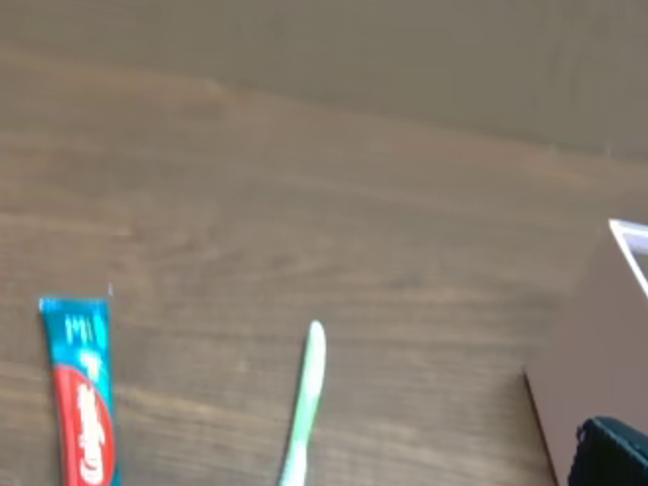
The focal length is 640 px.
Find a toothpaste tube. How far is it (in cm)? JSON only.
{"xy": [76, 319], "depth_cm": 31.8}
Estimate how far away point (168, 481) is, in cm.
26.7
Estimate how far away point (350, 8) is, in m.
0.562
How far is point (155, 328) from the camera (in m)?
0.336
